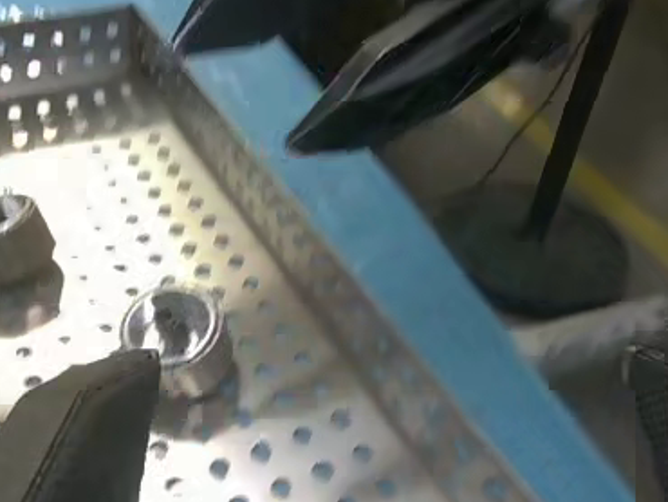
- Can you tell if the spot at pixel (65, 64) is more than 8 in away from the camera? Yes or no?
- Yes.
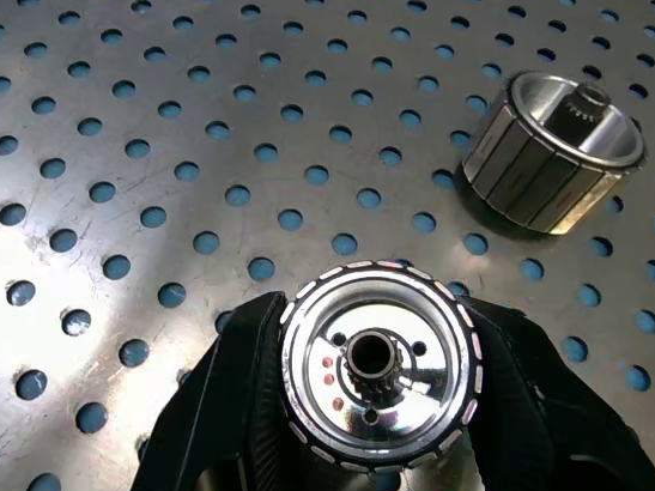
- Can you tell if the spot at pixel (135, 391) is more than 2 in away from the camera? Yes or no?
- Yes.
